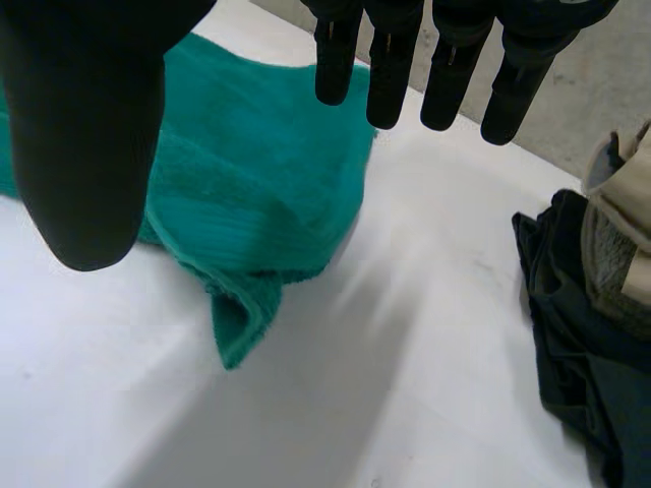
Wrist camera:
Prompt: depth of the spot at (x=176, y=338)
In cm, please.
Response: 19.2 cm

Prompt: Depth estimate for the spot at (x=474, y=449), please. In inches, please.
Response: 8.0 in

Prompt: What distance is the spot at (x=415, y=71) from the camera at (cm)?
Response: 64.5 cm

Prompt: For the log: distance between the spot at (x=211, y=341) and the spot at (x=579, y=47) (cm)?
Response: 61.7 cm

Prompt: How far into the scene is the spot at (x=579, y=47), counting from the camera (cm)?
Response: 54.1 cm

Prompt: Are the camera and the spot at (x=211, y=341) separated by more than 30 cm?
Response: no

